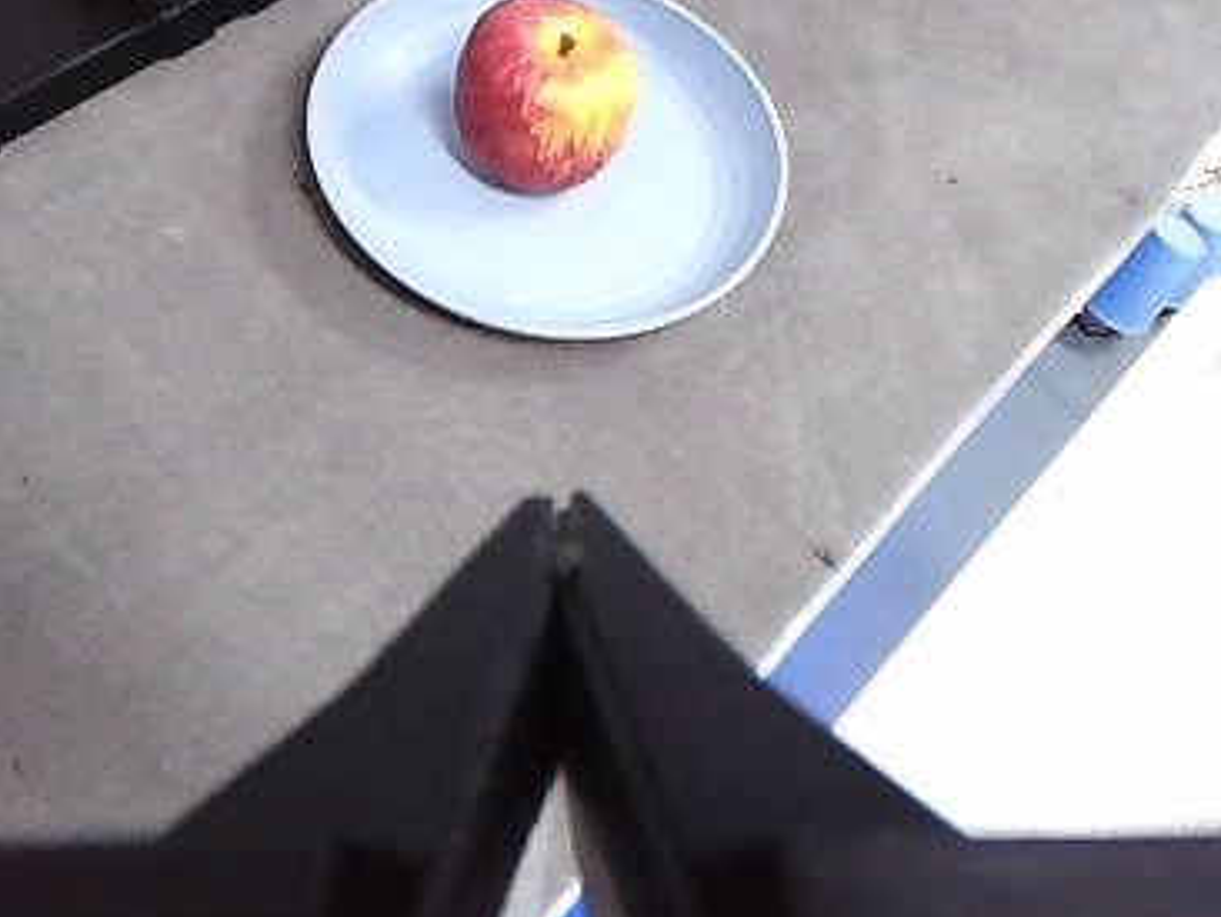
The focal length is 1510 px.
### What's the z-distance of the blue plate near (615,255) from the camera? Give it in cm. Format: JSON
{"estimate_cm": 60.4}

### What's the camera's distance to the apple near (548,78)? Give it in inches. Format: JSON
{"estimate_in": 23.0}

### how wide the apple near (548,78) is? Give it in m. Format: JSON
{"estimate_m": 0.072}

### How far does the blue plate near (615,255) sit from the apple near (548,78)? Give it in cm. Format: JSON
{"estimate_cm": 7.6}

